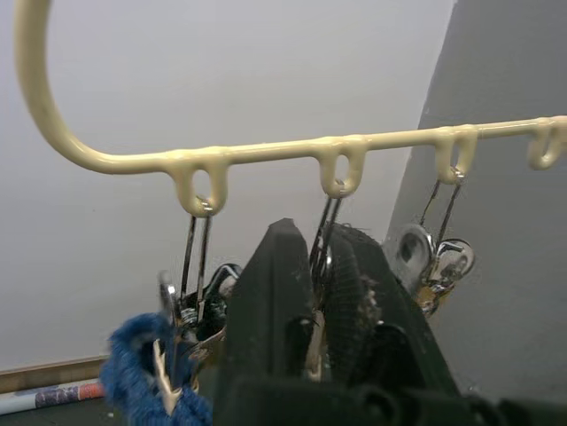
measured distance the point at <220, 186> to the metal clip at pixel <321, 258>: 0.033 metres
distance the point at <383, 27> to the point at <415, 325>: 0.808 metres
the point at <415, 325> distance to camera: 0.066 metres
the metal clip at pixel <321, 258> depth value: 0.092 metres
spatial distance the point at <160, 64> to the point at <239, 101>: 0.160 metres
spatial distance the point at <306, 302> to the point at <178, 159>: 0.045 metres
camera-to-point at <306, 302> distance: 0.068 metres
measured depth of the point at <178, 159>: 0.084 metres
